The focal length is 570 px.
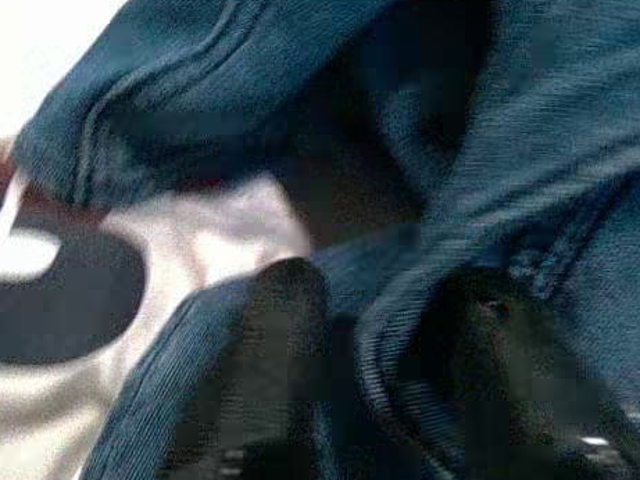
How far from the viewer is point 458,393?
81 millimetres

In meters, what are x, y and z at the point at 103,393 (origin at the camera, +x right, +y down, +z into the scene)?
(-0.045, 0.032, 0.118)

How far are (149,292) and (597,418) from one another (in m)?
0.102

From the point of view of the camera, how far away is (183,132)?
12.5 cm

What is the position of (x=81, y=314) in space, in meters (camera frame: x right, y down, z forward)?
(-0.051, 0.016, 0.121)

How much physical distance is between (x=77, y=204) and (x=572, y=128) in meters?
0.108

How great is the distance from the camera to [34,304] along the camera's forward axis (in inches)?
4.61

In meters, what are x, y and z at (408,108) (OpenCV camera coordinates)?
(0.019, -0.028, 0.119)

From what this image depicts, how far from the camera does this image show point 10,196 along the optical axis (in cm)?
12.7

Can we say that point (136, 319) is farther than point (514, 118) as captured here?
Yes

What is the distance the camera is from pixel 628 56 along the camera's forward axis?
0.071m

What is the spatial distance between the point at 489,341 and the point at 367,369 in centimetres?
2.3

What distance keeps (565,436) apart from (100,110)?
10.8 centimetres

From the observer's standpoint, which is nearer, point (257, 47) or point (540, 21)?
point (540, 21)

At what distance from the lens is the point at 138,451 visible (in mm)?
110

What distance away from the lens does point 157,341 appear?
127 mm

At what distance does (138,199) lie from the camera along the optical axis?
0.466ft

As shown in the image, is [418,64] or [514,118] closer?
[514,118]

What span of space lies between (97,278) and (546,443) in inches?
3.98

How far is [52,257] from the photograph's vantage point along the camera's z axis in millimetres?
123

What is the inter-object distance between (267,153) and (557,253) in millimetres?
88
